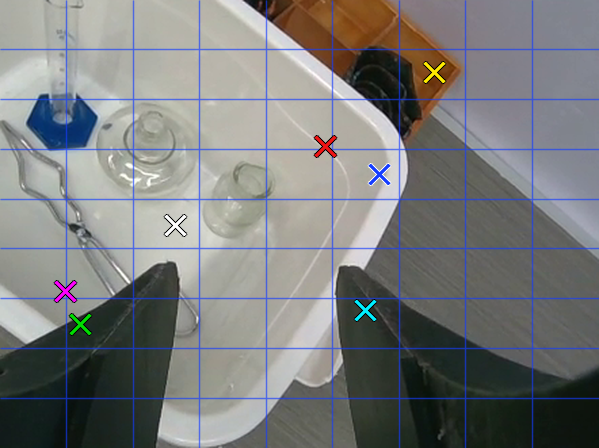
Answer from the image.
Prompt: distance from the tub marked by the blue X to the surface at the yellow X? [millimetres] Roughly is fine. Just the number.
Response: 304

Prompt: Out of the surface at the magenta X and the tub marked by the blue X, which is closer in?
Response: tub marked by the blue X

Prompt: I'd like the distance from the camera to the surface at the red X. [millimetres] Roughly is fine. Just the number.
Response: 376

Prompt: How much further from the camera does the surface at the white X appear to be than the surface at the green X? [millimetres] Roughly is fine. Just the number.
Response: 357

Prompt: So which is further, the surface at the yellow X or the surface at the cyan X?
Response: surface at the yellow X

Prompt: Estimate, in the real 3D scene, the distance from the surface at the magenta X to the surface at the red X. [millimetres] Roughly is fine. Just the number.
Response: 229

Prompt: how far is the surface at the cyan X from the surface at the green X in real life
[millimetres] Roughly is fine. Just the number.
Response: 55

